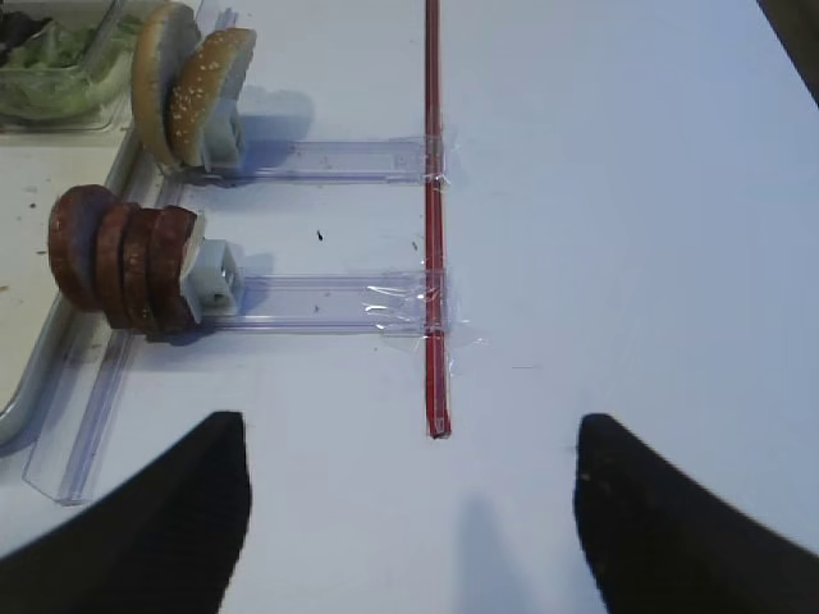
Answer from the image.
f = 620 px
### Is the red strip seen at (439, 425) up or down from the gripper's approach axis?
Down

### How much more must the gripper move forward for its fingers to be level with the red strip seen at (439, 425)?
0.159 m

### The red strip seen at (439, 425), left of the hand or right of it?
Right

